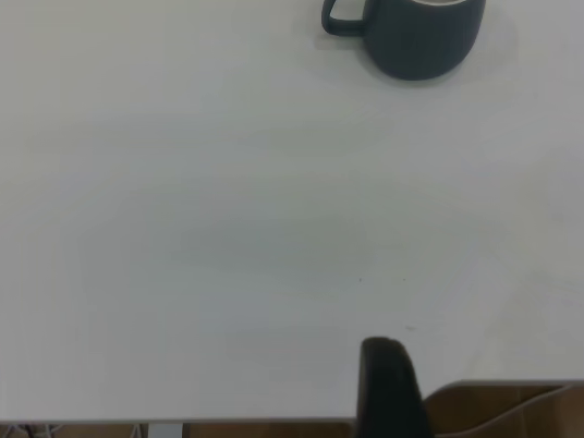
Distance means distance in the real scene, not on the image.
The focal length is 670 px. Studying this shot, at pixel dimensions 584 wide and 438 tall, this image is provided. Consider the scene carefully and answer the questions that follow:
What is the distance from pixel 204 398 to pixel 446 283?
19.1 cm

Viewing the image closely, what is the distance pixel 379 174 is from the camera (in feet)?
1.725

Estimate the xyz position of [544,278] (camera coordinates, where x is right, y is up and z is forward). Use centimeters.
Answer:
(18.2, -4.3, 49.0)

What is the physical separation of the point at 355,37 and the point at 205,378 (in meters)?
0.316

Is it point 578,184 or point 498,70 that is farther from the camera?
point 498,70

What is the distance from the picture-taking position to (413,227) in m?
0.507

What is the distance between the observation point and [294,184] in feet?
1.712

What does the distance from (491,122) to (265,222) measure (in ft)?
0.662

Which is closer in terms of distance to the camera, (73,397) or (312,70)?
(73,397)

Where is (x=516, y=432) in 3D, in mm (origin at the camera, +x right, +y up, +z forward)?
(435, -414, 1307)

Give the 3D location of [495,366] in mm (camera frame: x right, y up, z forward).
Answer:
(139, -102, 462)

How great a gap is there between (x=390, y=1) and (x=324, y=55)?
0.087 m

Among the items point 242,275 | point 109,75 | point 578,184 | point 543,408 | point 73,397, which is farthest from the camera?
point 543,408

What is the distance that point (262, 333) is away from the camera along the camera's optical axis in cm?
47.2

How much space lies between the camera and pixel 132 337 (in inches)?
18.52

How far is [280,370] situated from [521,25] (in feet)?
1.191

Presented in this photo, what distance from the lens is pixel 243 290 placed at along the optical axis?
48.5 cm

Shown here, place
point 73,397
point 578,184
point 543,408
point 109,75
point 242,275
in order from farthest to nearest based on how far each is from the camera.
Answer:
point 543,408, point 109,75, point 578,184, point 242,275, point 73,397

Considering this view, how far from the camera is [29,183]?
0.520 meters

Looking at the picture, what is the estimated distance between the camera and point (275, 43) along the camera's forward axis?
0.579m

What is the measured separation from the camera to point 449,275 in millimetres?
491

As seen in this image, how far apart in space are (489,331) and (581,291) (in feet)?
0.244

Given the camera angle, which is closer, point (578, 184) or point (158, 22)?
point (578, 184)
